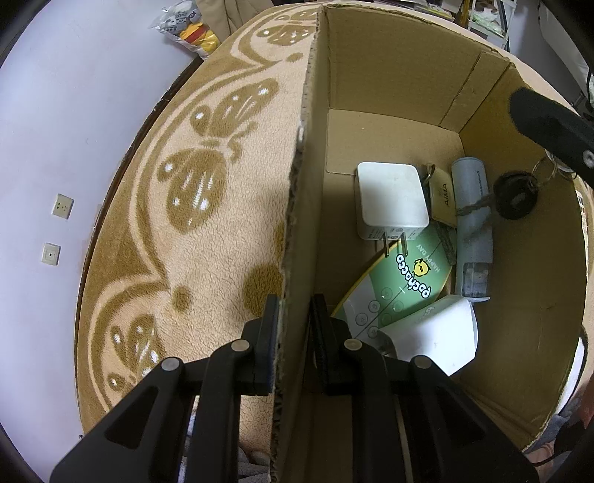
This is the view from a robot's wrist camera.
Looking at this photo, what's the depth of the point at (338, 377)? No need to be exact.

6 centimetres

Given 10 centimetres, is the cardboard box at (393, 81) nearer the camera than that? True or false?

false

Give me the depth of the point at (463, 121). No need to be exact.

15 centimetres

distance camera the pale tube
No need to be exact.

13 centimetres

